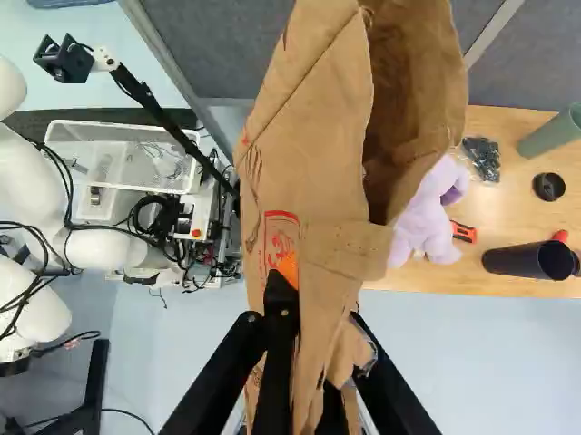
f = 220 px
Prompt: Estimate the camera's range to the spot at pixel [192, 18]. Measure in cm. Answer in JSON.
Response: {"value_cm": 51.5}

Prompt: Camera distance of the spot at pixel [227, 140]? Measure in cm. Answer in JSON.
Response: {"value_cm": 105.5}

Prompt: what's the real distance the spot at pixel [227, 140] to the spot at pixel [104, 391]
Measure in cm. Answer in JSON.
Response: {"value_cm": 158.9}

